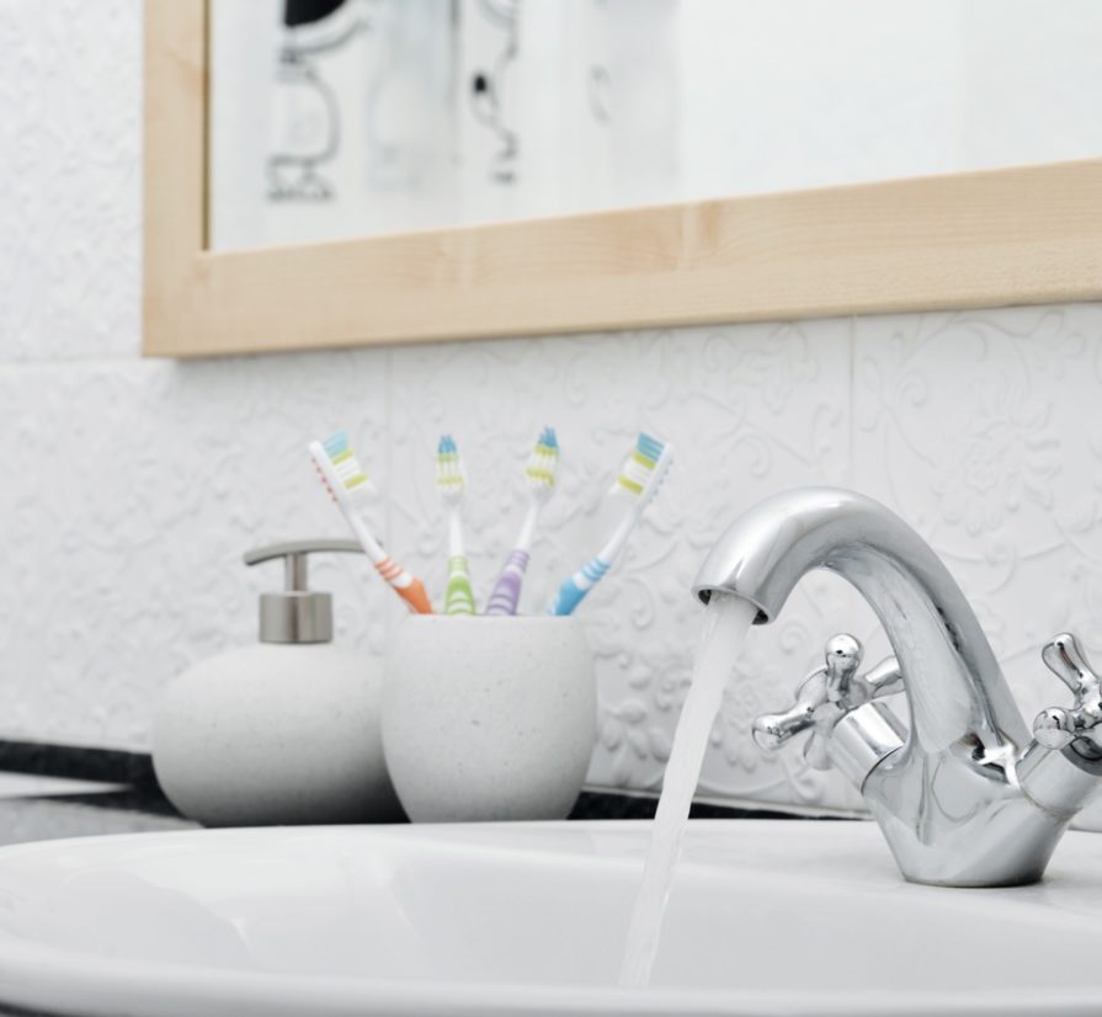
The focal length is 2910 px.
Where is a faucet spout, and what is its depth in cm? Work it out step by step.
Pixel: (895, 598)
Opposite edges: (757, 505), (1026, 729)
Span in the image = √((1026 - 757)² + (729 - 505)²) = 350 px
True span ≈ 14.3 cm
Depth = focal length · true span / span in the image = 2910 · 14.3 / 350 = 118.9 cm
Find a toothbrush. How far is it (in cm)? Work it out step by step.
Pixel: (541, 499)
Opposite edges: (501, 612), (553, 427)
Span in the image = √((553 - 501)² + (612 - 427)²) = 192 px
True span ≈ 9.5 cm
Depth = focal length · true span / span in the image = 2910 · 9.5 / 192 = 144.0 cm
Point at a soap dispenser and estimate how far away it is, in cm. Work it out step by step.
Pixel: (278, 718)
Opposite edges: (249, 824), (330, 541)
Span in the image = √((330 - 249)² + (824 - 541)²) = 294 px
True span ≈ 14.5 cm
Depth = focal length · true span / span in the image = 2910 · 14.5 / 294 = 143.5 cm
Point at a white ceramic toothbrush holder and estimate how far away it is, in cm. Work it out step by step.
Pixel: (488, 715)
Opposite edges: (389, 772), (591, 659)
Span in the image = √((591 - 389)² + (772 - 659)²) = 231 px
True span ≈ 10.9 cm
Depth = focal length · true span / span in the image = 2910 · 10.9 / 231 = 137.3 cm
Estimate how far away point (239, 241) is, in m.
1.672
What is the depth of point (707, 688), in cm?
113.9
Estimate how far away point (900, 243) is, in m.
1.378
